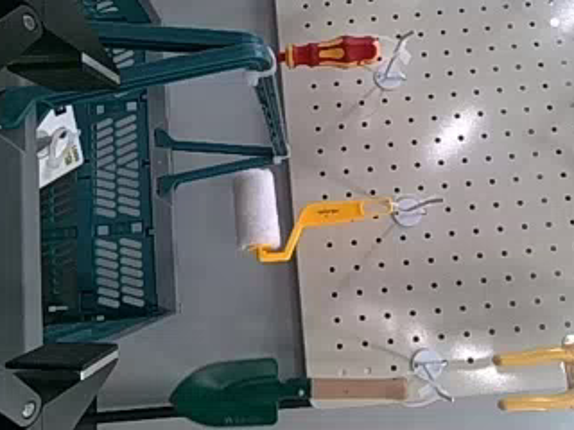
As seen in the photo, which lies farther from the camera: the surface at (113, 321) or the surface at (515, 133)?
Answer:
The surface at (515, 133).
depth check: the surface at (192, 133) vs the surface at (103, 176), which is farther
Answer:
The surface at (192, 133).
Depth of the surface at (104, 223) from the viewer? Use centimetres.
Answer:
About 36.5 cm.
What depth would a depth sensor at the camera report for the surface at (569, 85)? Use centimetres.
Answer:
About 47.1 cm.
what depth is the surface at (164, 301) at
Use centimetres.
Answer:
About 35.4 cm.
